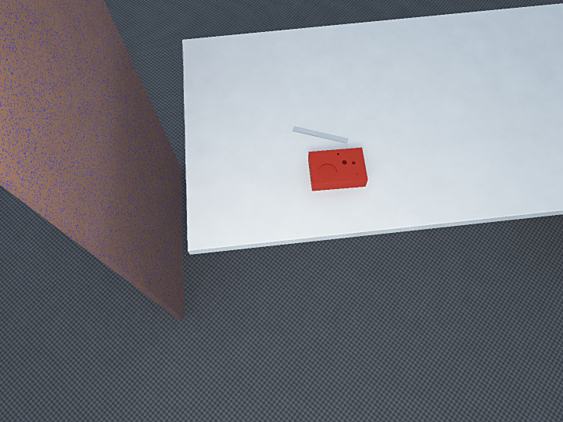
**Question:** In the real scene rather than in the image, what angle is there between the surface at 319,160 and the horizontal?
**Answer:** 1 deg

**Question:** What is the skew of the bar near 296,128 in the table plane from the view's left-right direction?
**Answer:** 16 deg

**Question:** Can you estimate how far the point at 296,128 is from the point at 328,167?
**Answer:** 6 inches

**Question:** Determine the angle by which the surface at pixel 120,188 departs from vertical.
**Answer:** 0 deg

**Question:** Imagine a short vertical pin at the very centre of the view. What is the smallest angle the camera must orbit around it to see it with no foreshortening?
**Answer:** 67 deg

